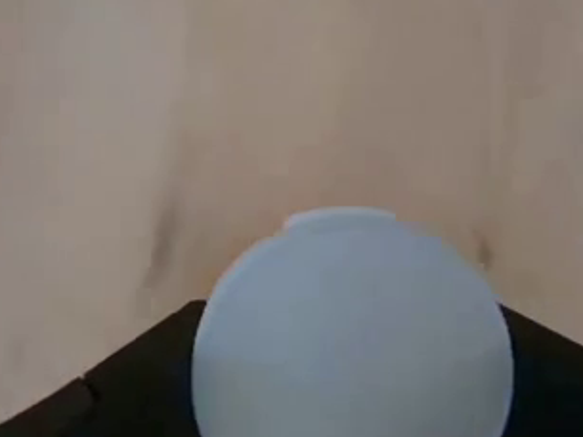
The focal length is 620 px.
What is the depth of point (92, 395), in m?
0.072
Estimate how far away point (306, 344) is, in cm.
8.8
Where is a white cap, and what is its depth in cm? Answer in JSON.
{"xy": [354, 355], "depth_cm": 8.8}
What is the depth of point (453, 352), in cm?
8.8
